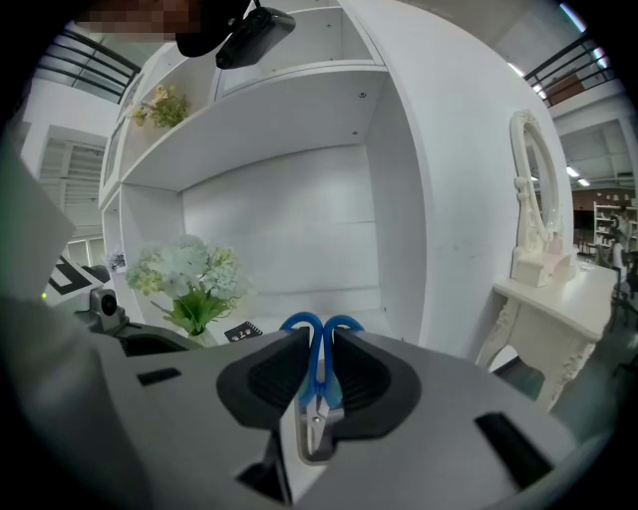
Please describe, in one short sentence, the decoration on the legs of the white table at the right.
The legs bear ornate, carved-looking relief decoration.
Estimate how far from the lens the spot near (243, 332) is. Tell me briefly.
Maybe 35.7 cm.
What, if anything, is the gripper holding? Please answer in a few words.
Scissors with blue handles.
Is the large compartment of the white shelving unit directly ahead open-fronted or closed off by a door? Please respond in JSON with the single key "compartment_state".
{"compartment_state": "open-fronted"}
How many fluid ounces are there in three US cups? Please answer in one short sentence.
Three US cups contain 24 US fluid ounces.
